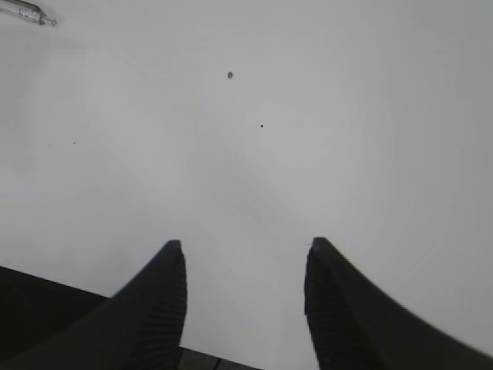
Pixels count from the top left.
[request] camera view, up or down, to get the fingers pointed at the grey pen
Reply in plain English.
[reply] Judging by the wrist camera, the tool tip reaches alignment with the grey pen by moving up.
[request] State the lateral offset of the grey pen with respect to the gripper tips. Use millimetres. Reply in plain English.
[reply] The arm's lateral step to align the jaws with the grey pen is 190 mm left.
[request] How far away along the pointing direction is the grey pen from the gripper fingertips, in millimetres? Reply in plain English.
[reply] The remaining forward travel before the fingers are even with the grey pen is 282 mm.
